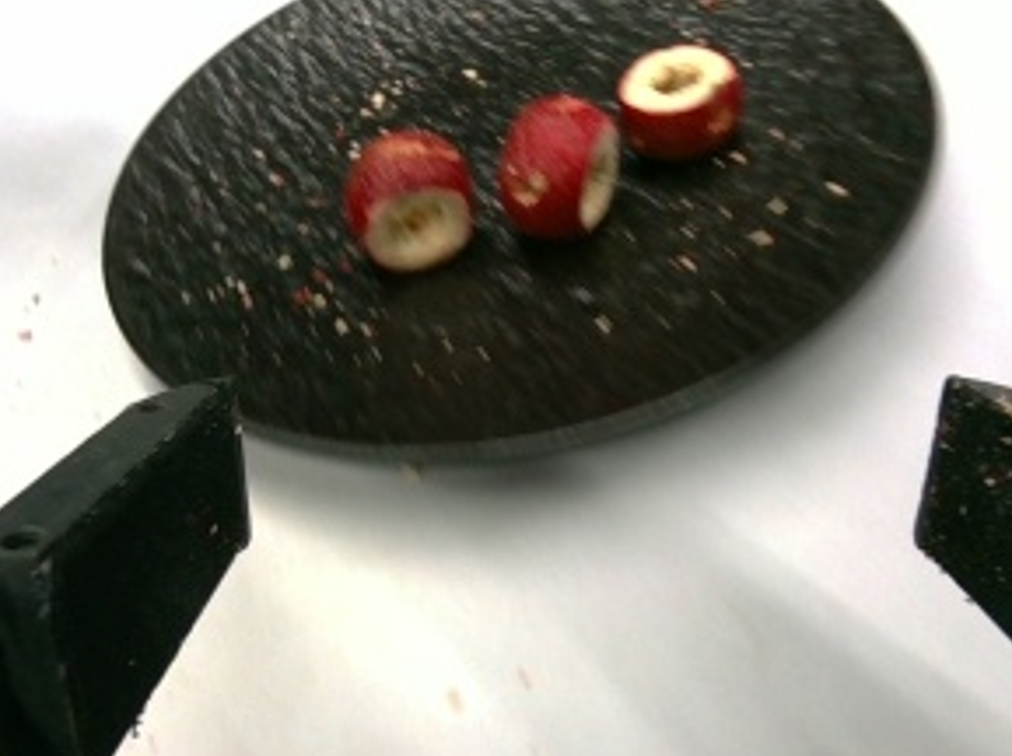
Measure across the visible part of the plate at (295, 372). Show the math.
True span ~ 19.6 cm
Opposite edges: (113, 197), (919, 197)
Span in the image = 919 - 113 = 806 px
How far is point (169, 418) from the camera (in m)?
0.079
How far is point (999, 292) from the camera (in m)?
0.162
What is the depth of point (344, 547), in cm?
15.3
